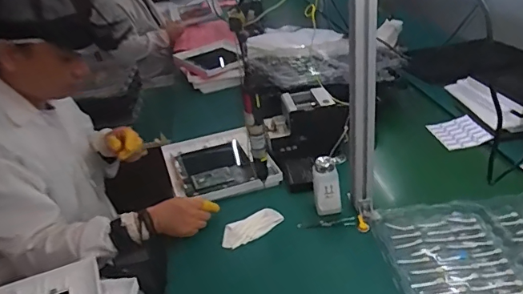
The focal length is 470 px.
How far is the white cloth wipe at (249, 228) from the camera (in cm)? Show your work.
Endpoints: (222, 242), (283, 216)
Real span ≈ 14.2 cm
Span in pixels = sqrt((283 - 222)^2 + (242 - 216)^2) = 66 px
Depth = focal length * real span / span in pixels = 470 * 14.2 / 66 = 101.1 cm
